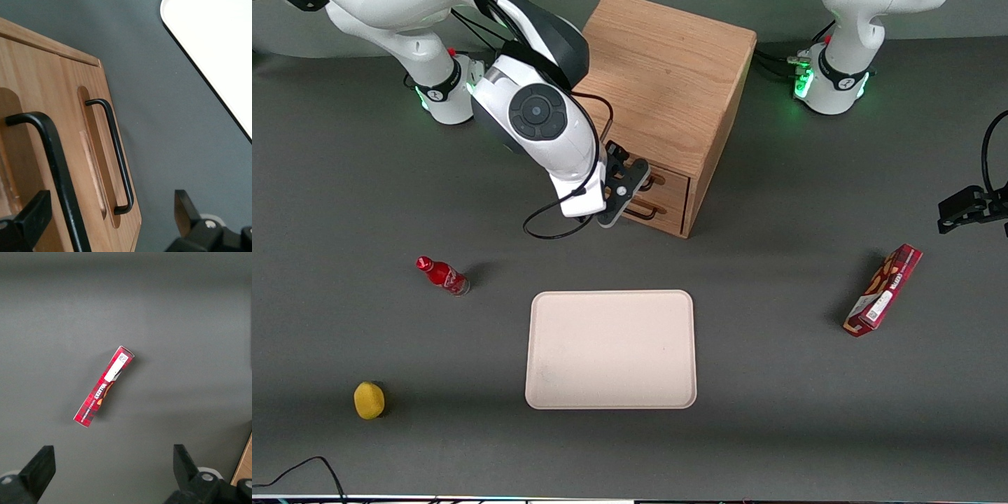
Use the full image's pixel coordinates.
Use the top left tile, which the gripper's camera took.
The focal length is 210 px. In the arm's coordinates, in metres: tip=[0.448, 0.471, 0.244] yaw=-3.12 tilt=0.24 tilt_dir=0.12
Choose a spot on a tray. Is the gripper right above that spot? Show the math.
Tray: pixel (251, 66)
Spot straight below the gripper: (151, 128)
Offset right in the picture ~ 0.167 m
Offset up in the picture ~ 0.110 m
Picture right, in the arm's axes = (cos(yaw), sin(yaw)) = (cos(-3.12), sin(-3.12)) = (-1.000, -0.022)
Picture up, in the arm's axes = (-sin(yaw), cos(yaw)) = (0.022, -1.000)
Move = offset right * picture right + offset up * picture up = 0.167 * (-1.000, -0.022) + 0.110 * (0.022, -1.000) = (-0.165, -0.114) m
Target = tip + move = (0.448, 0.471) + (-0.165, -0.114) = (0.283, 0.357) m
Distance to move = sqrt((-0.165)**2 + (-0.114)**2) = 0.201 m
Lined up (within 0.02 m)? 0.201 >= 0.02, so no
